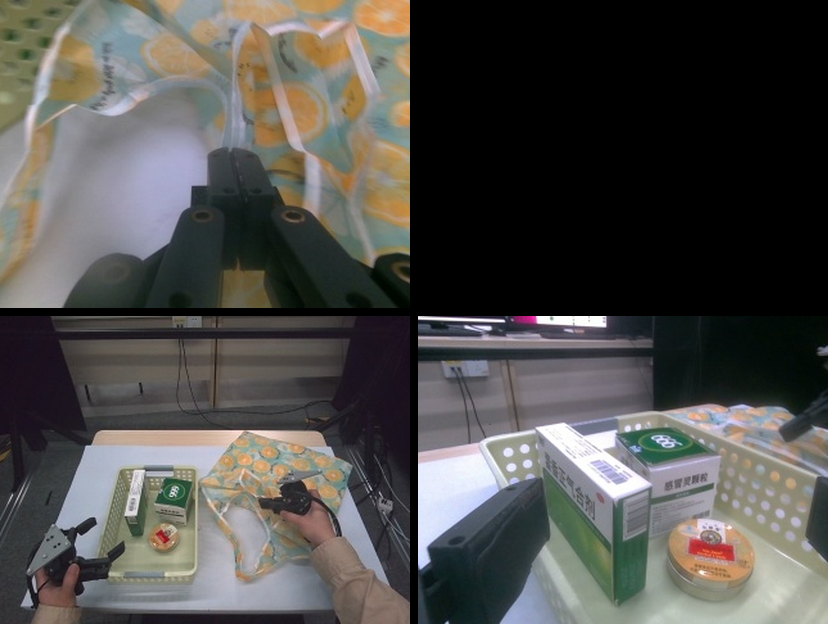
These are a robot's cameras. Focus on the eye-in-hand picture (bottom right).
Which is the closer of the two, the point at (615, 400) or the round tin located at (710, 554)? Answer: round tin located at (710, 554)
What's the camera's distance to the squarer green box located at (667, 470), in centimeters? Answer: 23.3
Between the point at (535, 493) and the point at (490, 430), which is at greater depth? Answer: point at (490, 430)
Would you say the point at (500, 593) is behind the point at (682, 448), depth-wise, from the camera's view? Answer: No
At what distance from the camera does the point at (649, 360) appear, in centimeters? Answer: 188.7
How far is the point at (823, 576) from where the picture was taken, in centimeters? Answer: 21.6
